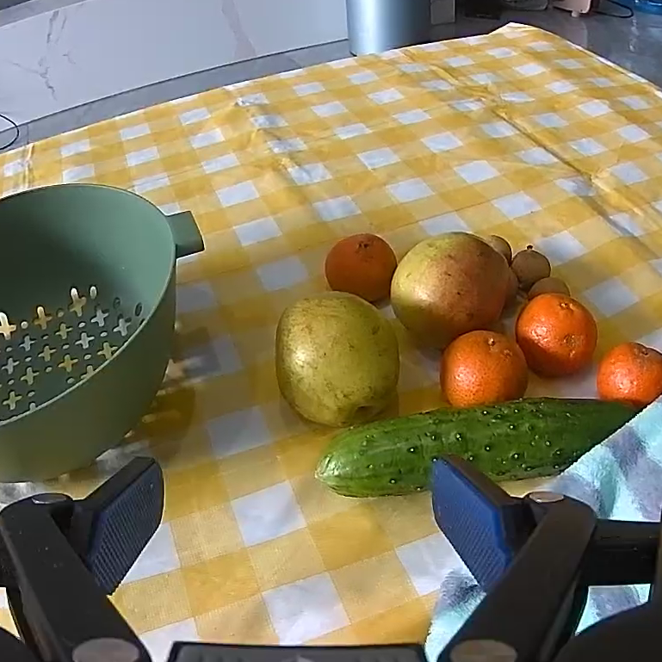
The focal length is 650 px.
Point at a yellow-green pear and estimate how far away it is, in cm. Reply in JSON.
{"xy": [337, 357], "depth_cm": 30.1}
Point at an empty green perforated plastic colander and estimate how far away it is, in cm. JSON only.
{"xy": [9, 334], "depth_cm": 40.9}
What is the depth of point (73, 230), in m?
0.40
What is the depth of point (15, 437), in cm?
26.1
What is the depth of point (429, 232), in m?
0.45
